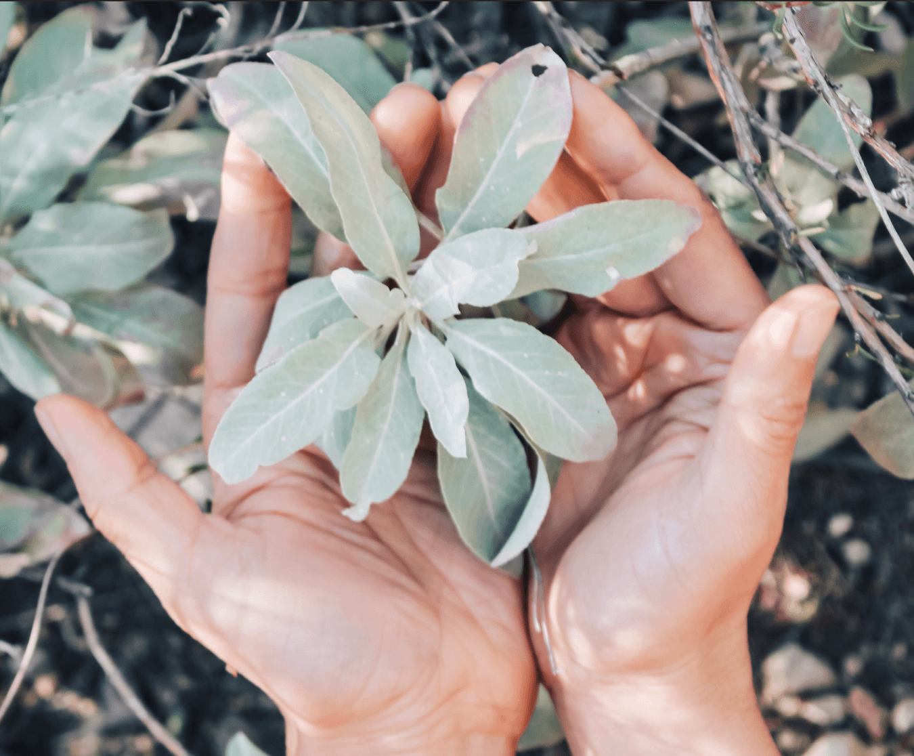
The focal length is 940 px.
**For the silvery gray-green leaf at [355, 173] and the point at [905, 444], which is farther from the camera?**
Probably the point at [905, 444].

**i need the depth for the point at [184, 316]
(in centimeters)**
Roughly 33.9 cm.

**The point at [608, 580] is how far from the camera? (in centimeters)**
It's roughly 26.1 cm from the lens.

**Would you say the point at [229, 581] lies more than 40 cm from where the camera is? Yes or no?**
No.

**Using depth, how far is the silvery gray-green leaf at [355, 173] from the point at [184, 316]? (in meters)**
I get 0.128 m.

